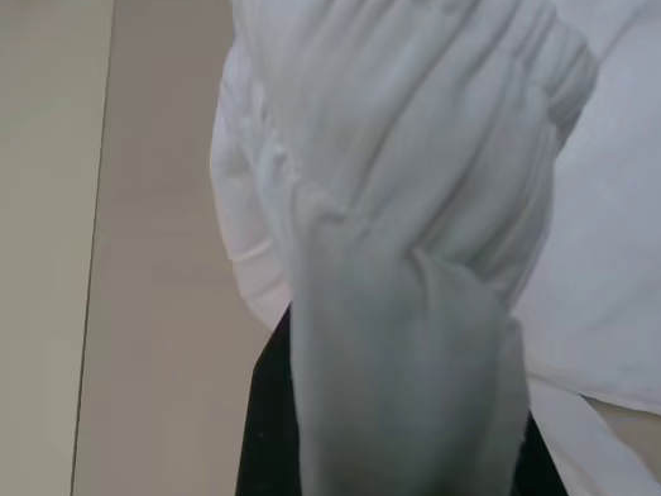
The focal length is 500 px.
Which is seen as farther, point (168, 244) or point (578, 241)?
point (168, 244)

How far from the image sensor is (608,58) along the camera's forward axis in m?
0.275

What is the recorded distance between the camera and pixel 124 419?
0.263m

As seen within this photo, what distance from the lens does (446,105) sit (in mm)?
89

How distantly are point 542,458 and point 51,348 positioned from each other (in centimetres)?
33.2

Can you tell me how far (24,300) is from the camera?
36.7 centimetres

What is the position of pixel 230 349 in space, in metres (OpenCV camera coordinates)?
(-0.053, 0.054, 0.265)

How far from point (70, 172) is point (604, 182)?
1.326 feet

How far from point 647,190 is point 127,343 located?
0.284m

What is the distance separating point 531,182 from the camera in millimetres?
93

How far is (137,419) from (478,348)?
235 millimetres

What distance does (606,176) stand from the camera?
24.3 centimetres

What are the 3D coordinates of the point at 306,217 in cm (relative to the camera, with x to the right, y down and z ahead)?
(-0.4, -0.6, 9.2)

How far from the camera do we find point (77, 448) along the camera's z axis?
0.263m

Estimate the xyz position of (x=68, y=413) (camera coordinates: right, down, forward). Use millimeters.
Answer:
(-155, 98, 290)

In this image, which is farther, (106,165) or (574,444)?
(106,165)

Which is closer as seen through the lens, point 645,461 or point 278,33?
point 278,33

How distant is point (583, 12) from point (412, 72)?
0.275m

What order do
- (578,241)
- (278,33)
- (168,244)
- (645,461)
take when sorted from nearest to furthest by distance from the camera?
(278,33)
(645,461)
(578,241)
(168,244)

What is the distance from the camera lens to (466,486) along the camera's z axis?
7.0 cm

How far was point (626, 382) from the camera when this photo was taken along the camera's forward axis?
200mm

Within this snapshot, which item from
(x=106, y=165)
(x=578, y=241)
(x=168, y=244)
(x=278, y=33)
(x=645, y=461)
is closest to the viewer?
(x=278, y=33)

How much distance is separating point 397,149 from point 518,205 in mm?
25
